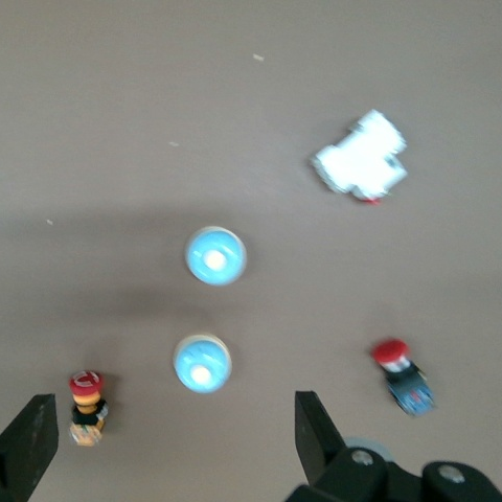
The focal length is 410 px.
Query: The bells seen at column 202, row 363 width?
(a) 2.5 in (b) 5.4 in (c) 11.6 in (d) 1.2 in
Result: a
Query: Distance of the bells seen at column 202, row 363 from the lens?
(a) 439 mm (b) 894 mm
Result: a
